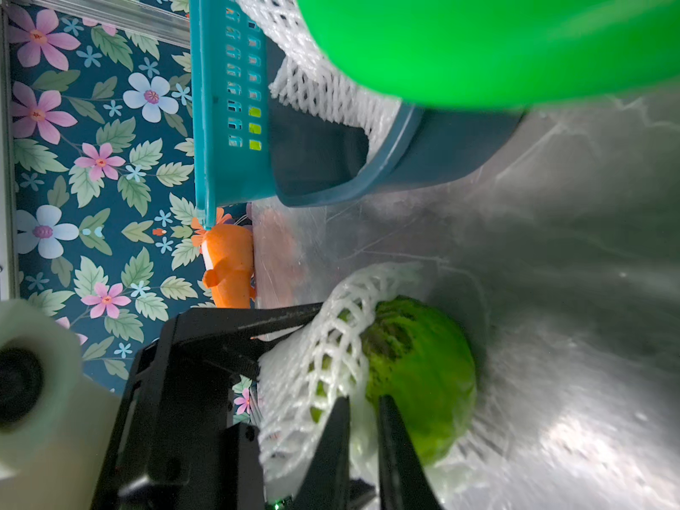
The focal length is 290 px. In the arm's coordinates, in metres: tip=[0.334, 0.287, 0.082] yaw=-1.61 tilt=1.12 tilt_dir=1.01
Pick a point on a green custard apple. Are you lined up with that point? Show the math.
Green custard apple: at (424, 375)
Spot straight below the gripper: (364, 409)
Offset right in the image ≈ 0.003 m
Offset up in the image ≈ 0.007 m
Image right, in the arm's axes = (cos(yaw), sin(yaw)) = (cos(-1.61), sin(-1.61)) = (-0.039, -0.999)
Image up, in the arm's axes = (-sin(yaw), cos(yaw)) = (0.999, -0.039)
Move = offset right × image right + offset up × image up = 0.003 × (-0.039, -0.999) + 0.007 × (0.999, -0.039) = (0.007, -0.003) m
Goal = tip + move = (0.334, 0.287) + (0.007, -0.003) = (0.341, 0.284) m
Distance to move = √(0.007² + (-0.003)²) = 0.008 m
Lined up (within 0.02 m)? 0.008 < 0.02, so yes
